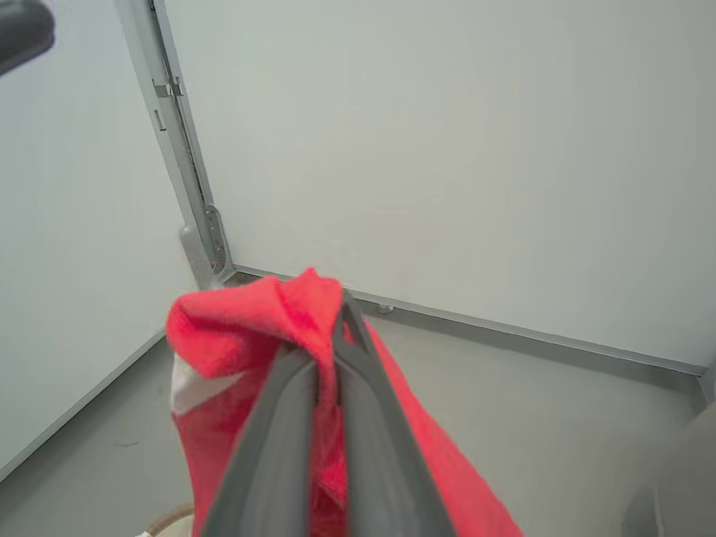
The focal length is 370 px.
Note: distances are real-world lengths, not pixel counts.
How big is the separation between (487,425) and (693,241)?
15.34 inches

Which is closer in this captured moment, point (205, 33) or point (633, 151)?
point (633, 151)

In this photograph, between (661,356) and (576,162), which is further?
(661,356)

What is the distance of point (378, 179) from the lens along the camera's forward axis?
640 millimetres

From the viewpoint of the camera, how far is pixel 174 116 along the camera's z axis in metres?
0.674

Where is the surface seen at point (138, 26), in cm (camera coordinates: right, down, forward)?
(-36.8, -41.0, 56.4)

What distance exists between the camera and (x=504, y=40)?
0.478 metres

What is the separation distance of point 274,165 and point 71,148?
336 mm

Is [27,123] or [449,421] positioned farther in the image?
[449,421]

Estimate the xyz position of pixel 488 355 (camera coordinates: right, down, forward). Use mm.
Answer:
(252, 169, 745)

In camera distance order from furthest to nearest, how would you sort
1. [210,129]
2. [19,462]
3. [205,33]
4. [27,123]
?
[210,129], [205,33], [19,462], [27,123]

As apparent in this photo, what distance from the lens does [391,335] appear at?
0.792m

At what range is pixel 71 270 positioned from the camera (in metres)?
0.507

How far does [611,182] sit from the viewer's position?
1.727 ft

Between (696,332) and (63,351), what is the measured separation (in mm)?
972

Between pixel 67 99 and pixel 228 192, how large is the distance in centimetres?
35.0

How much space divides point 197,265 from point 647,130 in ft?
2.492

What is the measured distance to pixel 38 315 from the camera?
47.2cm

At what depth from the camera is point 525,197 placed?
576 millimetres

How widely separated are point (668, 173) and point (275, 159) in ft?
1.937

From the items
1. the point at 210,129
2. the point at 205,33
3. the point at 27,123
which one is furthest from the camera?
the point at 210,129

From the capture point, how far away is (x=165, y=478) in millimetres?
541

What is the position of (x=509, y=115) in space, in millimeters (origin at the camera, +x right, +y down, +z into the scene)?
(207, -209, 524)
